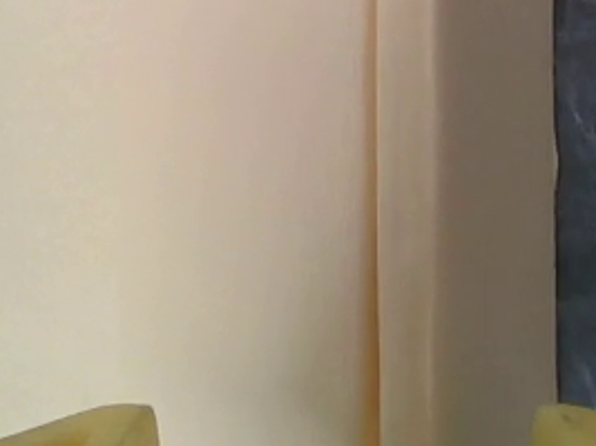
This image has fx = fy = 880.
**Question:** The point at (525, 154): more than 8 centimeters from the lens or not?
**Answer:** yes

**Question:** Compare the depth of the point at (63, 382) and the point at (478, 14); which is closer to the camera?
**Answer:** the point at (478, 14)

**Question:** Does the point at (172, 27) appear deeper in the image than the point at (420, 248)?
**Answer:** yes

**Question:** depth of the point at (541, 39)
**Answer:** 12.2 centimeters

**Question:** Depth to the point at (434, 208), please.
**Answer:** 9.7 centimeters

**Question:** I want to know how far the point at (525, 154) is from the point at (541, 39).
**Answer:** 1.8 centimeters

